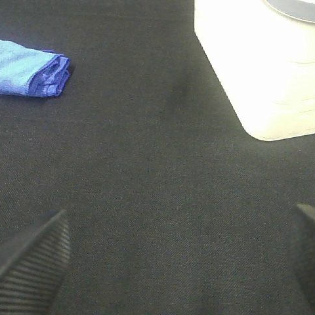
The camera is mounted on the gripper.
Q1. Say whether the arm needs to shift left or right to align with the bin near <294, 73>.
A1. Right.

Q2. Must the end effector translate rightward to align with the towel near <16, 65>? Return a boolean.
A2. False

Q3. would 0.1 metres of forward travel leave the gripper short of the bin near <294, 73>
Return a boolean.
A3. True

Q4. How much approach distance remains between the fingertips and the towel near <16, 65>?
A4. 38.6 centimetres.

